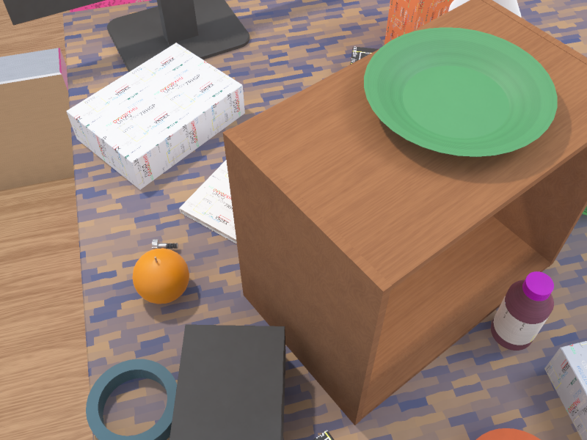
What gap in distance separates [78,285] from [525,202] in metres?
1.383

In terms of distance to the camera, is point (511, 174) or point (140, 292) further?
point (140, 292)

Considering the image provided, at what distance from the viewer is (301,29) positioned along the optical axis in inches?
45.31

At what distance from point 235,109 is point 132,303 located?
0.351 m

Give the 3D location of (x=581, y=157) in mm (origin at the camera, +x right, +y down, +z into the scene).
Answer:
(318, -69, 710)

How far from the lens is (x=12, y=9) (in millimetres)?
970

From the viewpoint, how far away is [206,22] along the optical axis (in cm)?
114.8

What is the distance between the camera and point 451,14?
2.283 ft

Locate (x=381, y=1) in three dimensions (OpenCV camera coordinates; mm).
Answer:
(164, -407, 1201)

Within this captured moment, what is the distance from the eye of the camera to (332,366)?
67.8cm

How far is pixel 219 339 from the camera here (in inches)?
27.45

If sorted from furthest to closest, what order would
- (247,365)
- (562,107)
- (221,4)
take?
(221,4)
(247,365)
(562,107)

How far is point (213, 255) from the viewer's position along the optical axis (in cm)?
85.9

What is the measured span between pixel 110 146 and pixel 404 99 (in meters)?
0.464

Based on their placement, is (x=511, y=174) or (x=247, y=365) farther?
(x=247, y=365)

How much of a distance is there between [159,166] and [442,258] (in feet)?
1.374

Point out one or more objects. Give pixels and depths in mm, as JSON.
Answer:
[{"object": "plate", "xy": [460, 92], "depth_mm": 615}, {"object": "bottle", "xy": [523, 312], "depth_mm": 713}]

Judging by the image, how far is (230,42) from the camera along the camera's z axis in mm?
1113
